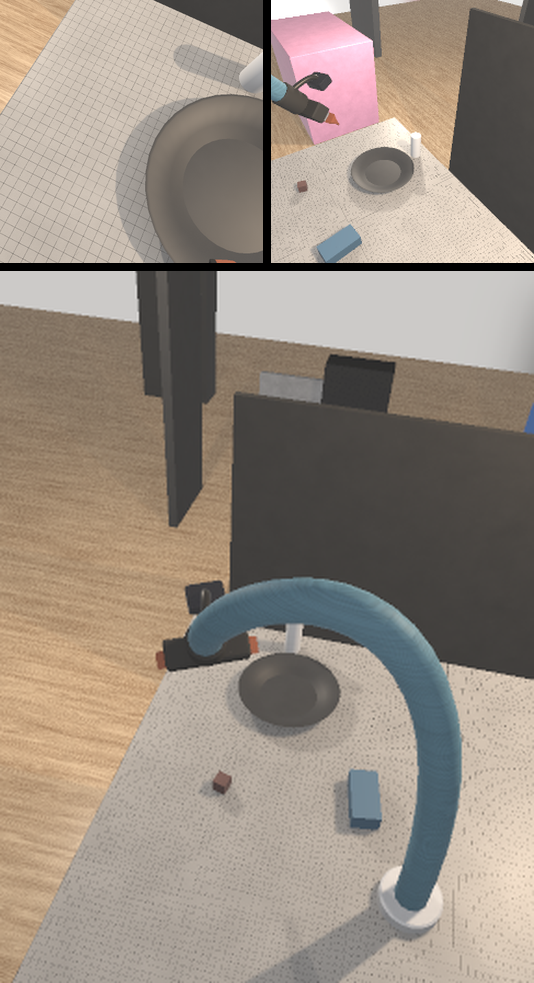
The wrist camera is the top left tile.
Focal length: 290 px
The left-right offset of the plate at <214, 180> with respect to the end effector is 114 millimetres to the right.
The axial distance from the jaws to the plate at <214, 180> is 172 millimetres.
